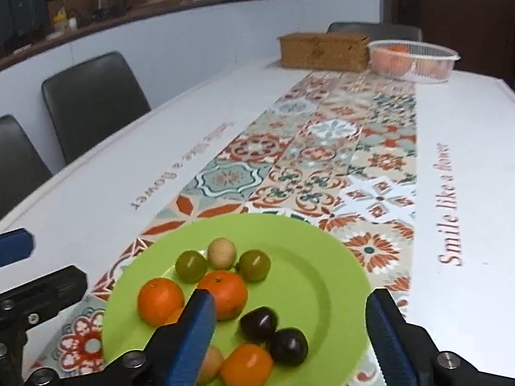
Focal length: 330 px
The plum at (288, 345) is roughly 2.6 centimetres across.
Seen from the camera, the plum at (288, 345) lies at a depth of 20.7 centimetres.
